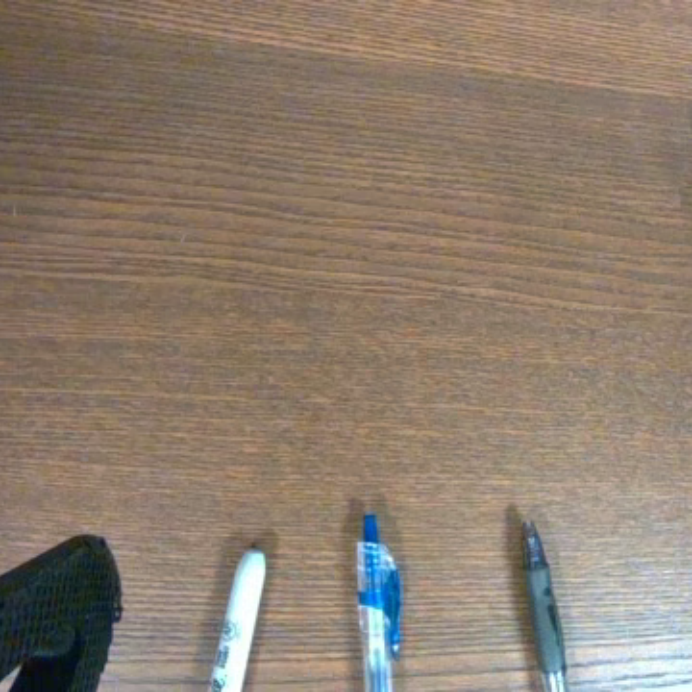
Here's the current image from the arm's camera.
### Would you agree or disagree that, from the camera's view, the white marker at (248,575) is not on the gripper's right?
Agree

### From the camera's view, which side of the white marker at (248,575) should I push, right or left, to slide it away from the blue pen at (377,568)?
Right

